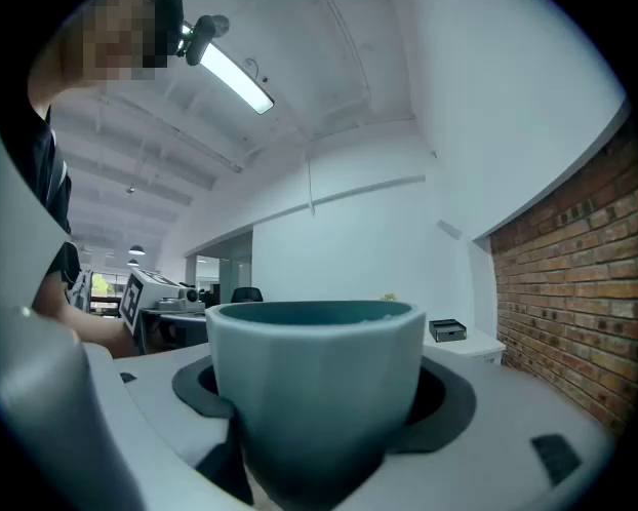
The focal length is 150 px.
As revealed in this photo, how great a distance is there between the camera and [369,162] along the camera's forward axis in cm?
143.4

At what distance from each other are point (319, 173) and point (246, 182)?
1447mm

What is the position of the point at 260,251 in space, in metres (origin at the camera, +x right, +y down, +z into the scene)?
(-0.805, -0.050, 2.038)

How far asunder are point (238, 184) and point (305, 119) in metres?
1.610

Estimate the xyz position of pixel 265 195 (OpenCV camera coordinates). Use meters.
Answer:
(-0.773, -0.865, 2.085)

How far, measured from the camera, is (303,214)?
1786 millimetres

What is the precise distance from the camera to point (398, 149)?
1302mm

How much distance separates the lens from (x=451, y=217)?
0.970 meters

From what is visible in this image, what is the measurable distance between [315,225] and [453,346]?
156.2 cm

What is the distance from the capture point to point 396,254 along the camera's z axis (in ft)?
4.161

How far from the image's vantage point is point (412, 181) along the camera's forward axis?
126.0 cm

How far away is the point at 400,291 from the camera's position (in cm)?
121.1

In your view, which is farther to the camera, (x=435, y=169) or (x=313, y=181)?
(x=313, y=181)

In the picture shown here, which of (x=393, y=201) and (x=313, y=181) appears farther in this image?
(x=313, y=181)

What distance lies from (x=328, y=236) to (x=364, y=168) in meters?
0.806

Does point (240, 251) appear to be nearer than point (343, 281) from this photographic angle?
No

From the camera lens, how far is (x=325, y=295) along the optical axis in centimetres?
152.2
